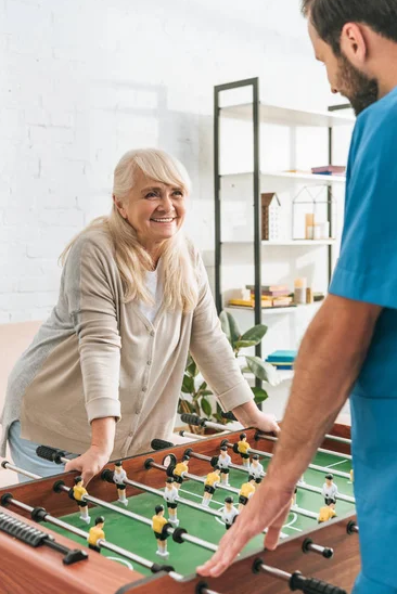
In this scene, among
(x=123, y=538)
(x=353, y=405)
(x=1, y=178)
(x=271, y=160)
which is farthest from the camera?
(x=271, y=160)

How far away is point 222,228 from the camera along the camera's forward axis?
16.1ft

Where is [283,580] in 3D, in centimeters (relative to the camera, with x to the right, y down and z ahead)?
(14, 45, 122)

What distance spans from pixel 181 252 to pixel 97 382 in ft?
1.83

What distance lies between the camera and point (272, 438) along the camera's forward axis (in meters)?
2.12

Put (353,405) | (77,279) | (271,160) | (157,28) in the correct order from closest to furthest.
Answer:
(353,405) → (77,279) → (157,28) → (271,160)

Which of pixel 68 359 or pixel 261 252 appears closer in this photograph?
pixel 68 359

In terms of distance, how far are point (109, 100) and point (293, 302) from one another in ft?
6.09

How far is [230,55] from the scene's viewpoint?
4.87m

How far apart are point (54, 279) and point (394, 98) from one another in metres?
3.12

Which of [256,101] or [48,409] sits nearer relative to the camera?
[48,409]

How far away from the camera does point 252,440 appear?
213 centimetres

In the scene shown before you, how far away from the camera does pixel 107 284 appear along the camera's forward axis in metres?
2.08

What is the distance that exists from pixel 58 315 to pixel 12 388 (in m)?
0.26

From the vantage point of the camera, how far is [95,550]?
53.9 inches

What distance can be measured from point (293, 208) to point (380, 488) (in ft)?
14.6

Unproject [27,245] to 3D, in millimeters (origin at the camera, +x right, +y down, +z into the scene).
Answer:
(-860, -259, 3829)

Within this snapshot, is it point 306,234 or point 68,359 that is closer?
point 68,359

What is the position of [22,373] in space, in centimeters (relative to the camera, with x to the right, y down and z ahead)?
(-51, 22, 222)

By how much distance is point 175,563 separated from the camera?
54.8 inches

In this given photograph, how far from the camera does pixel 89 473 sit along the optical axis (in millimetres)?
1700

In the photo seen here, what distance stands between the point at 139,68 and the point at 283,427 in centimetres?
359

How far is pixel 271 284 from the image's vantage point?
17.2ft
